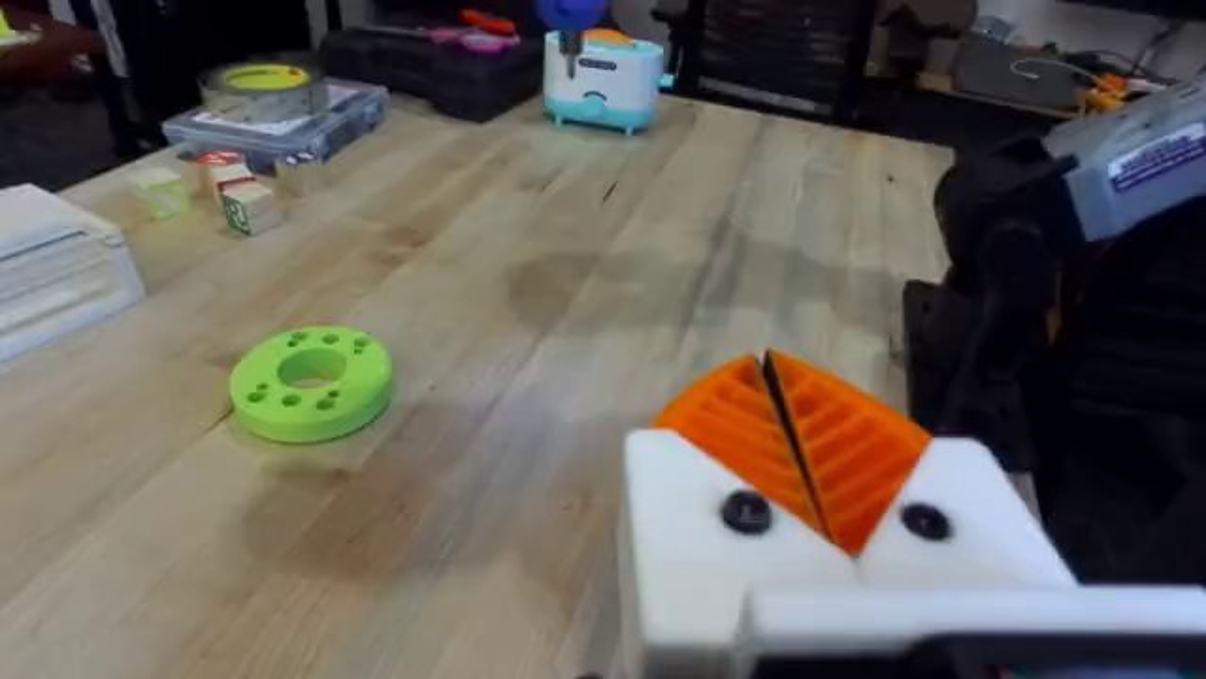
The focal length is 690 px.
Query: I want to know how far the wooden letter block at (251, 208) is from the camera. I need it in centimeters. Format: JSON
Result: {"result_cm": 53.7}
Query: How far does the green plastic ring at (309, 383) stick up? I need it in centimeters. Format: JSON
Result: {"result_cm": 2.1}
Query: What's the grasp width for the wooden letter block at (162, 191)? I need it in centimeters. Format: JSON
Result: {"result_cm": 3.4}
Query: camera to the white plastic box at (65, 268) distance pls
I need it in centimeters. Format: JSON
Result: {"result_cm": 43.7}
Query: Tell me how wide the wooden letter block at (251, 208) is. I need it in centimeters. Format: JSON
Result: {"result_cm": 4.0}
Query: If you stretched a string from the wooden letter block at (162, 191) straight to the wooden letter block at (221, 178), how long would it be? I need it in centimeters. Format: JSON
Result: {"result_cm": 4.4}
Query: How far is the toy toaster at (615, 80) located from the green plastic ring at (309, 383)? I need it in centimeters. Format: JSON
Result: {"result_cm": 51.1}
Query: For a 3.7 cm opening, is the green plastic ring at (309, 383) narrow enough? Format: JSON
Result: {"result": false}
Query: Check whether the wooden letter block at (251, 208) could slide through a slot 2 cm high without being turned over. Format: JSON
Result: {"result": false}
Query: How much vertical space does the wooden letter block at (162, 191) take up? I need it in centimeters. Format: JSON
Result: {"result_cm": 3.0}
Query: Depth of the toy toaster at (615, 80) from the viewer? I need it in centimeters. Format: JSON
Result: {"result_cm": 76.2}
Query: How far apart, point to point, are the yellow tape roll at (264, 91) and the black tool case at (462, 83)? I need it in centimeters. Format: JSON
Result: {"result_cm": 21.1}
